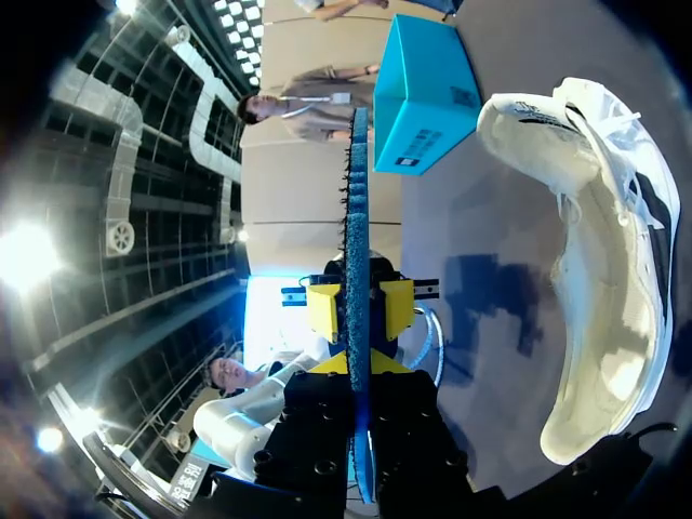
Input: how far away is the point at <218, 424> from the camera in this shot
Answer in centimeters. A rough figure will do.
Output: About 30 centimeters.
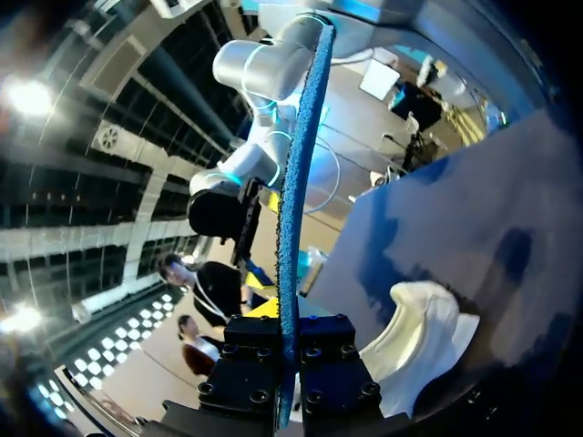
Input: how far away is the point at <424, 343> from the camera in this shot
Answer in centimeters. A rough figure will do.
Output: About 12 centimeters.
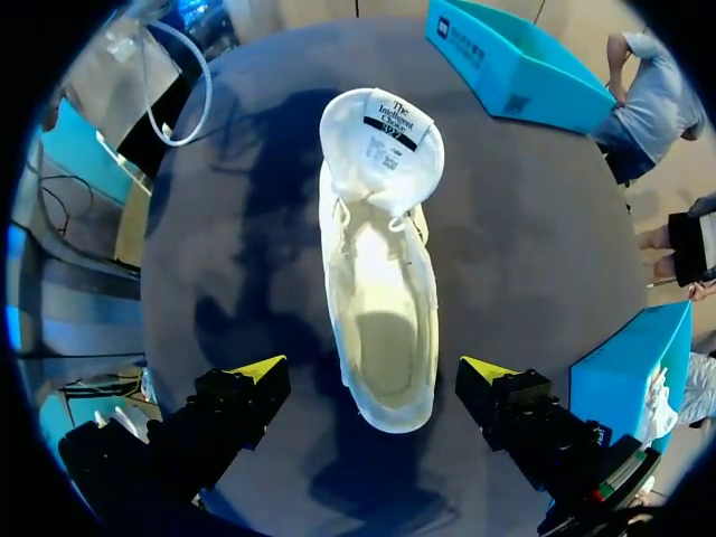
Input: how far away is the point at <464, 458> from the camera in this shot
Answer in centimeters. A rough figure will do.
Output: About 21 centimeters.
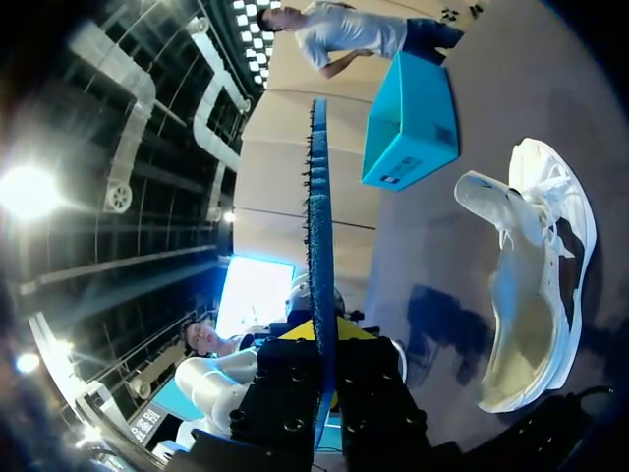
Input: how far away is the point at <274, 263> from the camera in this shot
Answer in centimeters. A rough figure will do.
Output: About 194 centimeters.
